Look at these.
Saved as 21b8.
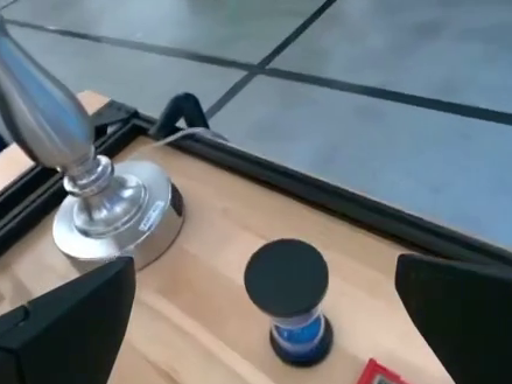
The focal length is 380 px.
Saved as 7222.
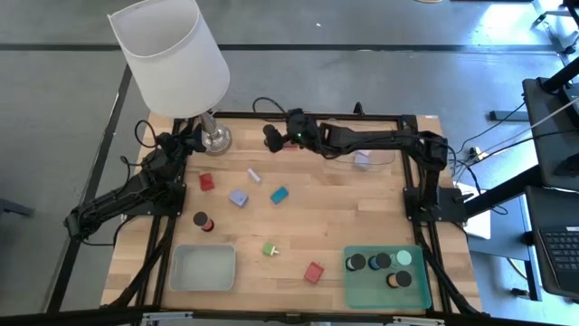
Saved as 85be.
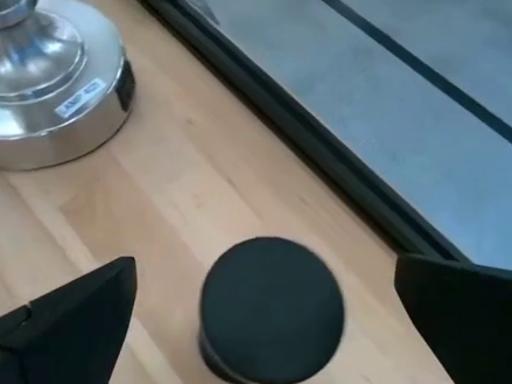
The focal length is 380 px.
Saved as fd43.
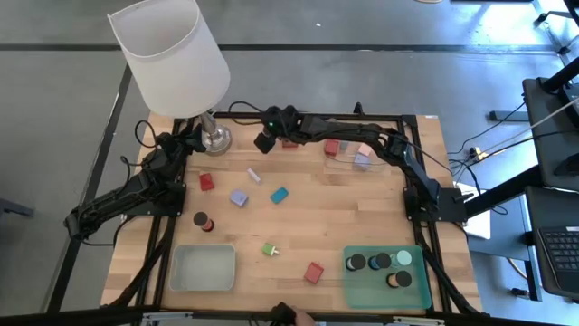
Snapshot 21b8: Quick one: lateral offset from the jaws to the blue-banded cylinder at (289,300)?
right: 0.018 m
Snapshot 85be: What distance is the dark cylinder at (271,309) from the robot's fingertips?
around 0.016 m
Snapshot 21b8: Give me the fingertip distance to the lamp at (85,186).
around 0.265 m
